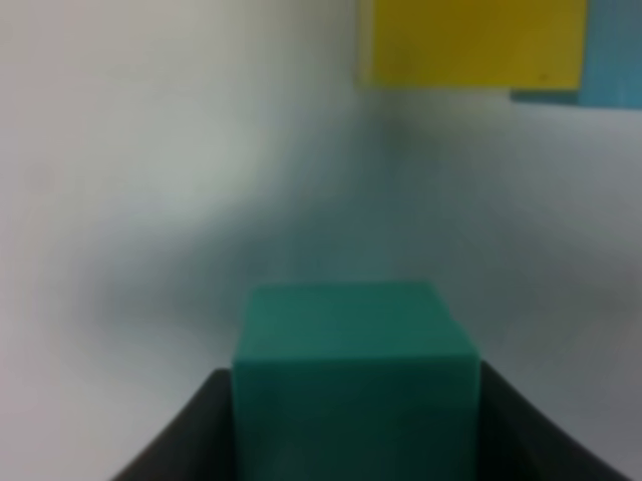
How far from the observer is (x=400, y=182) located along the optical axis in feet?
0.529

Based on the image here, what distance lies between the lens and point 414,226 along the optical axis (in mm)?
163

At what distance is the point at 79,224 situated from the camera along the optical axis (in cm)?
16.1

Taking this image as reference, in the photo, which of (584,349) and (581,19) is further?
(584,349)

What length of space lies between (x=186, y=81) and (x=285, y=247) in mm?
49

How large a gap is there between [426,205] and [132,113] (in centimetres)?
8.0

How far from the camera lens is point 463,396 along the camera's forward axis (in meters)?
0.111

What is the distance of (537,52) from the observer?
0.344 feet

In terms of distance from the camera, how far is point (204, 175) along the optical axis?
160mm

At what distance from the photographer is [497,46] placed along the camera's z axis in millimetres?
105

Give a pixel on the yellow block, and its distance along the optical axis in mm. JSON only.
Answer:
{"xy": [471, 42], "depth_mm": 105}

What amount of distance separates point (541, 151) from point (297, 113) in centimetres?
6.5

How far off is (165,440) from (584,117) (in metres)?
0.128

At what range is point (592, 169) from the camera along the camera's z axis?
0.163 metres

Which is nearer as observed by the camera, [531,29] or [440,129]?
[531,29]

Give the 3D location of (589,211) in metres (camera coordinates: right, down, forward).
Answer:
(0.071, -0.008, 0.165)

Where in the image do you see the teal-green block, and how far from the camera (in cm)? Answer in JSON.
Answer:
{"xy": [353, 376], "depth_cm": 10.9}

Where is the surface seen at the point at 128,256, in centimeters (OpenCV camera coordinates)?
(-5.1, 0.4, 16.2)
